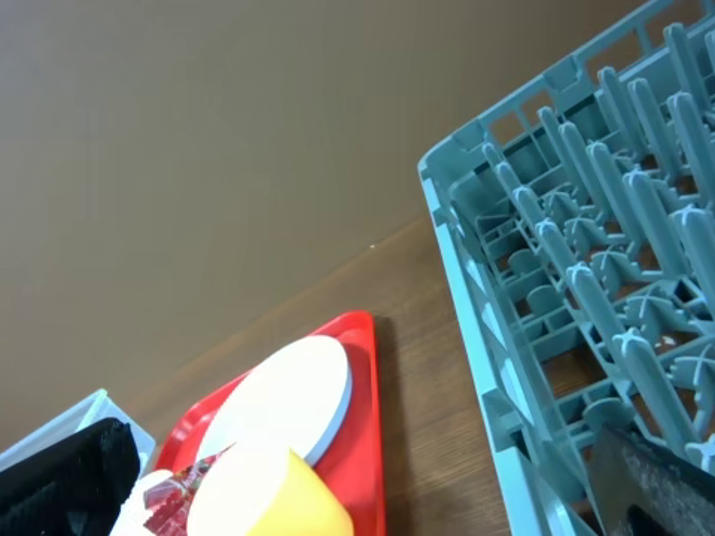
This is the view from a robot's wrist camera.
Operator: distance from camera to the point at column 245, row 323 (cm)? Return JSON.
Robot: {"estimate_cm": 71.3}
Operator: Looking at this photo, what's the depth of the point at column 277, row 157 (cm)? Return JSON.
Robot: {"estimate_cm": 58.8}
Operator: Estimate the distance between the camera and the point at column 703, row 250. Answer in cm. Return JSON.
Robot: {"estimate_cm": 22.0}
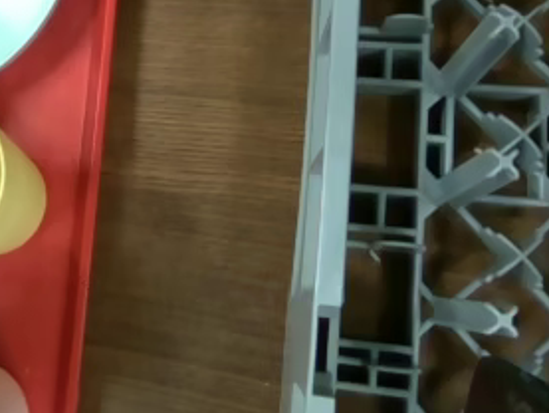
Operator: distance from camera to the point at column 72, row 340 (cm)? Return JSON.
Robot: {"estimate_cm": 31.3}
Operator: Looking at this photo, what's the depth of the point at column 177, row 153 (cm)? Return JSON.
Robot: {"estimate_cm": 33.4}
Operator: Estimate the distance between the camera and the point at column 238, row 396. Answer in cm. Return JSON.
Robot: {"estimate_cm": 32.0}
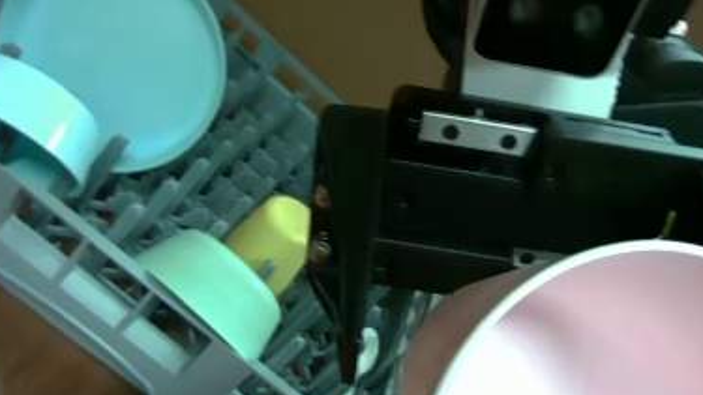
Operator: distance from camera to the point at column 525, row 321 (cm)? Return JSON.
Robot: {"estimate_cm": 14.1}
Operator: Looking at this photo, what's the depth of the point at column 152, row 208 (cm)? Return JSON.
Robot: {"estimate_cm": 55.9}
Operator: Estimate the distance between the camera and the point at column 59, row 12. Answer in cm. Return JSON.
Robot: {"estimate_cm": 53.0}
